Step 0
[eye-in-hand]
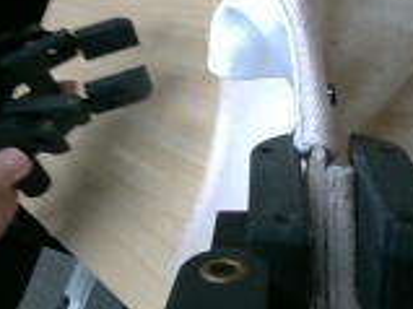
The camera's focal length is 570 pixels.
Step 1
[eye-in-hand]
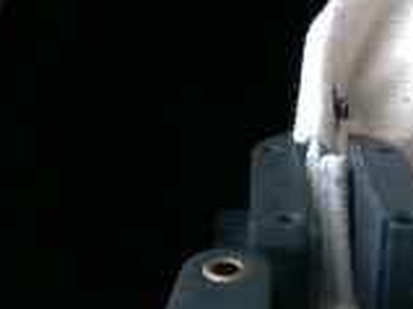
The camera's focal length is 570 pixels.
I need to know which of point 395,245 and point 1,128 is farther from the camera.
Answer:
Point 1,128
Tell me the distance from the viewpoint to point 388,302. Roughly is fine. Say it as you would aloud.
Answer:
Eight centimetres
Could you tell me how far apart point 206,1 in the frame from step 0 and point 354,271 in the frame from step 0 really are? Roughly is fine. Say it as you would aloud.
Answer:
Thirty-four centimetres
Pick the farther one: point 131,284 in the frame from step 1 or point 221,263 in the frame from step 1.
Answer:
Point 131,284 in the frame from step 1
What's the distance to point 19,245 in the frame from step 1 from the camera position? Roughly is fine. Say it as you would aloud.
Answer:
One hundred eleven centimetres
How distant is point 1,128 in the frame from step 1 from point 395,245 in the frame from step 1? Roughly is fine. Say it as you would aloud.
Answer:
One hundred seven centimetres
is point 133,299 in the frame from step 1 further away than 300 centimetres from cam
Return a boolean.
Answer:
False
